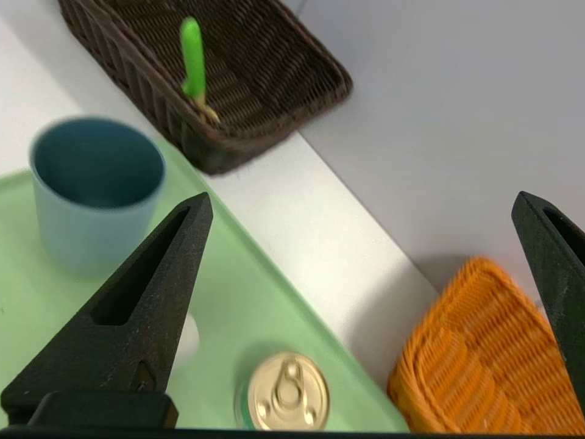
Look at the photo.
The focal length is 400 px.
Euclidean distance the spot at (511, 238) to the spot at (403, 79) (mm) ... 190
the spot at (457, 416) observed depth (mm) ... 370
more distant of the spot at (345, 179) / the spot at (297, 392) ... spot at (345, 179)
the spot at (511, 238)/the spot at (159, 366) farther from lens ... spot at (511, 238)
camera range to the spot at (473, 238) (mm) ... 405
